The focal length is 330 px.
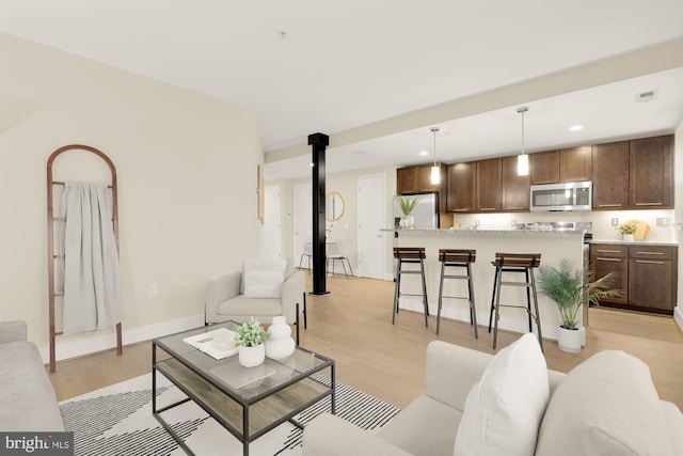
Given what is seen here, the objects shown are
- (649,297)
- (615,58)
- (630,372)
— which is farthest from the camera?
(649,297)

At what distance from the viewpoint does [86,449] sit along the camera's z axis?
163 cm

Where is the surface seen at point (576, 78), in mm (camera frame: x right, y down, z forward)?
(2122, -1347, 2941)

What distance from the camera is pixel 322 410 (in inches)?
77.5

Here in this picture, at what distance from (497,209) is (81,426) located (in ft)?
18.8

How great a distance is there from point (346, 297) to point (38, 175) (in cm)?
376

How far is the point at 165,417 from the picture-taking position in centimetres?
191

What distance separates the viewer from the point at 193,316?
11.4ft

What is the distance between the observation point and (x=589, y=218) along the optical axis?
5.02 meters

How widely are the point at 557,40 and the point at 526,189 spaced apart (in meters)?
3.18

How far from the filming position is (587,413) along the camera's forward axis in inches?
26.0

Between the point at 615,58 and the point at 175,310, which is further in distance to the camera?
the point at 175,310

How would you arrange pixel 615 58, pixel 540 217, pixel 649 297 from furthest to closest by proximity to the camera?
1. pixel 540 217
2. pixel 649 297
3. pixel 615 58

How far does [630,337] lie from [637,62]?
2617mm

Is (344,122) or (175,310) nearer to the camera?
(175,310)

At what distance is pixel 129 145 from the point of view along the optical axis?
306cm

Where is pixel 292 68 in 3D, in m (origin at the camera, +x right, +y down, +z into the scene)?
(-0.44, -1.45, 2.98)

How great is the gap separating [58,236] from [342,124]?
334 centimetres

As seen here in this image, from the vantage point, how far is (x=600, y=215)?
4945mm

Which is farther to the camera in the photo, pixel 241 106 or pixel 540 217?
pixel 540 217

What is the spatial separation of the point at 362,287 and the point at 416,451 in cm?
471

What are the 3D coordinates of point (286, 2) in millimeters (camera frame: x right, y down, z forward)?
(-357, -1464, 2121)

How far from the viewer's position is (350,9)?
7.14ft
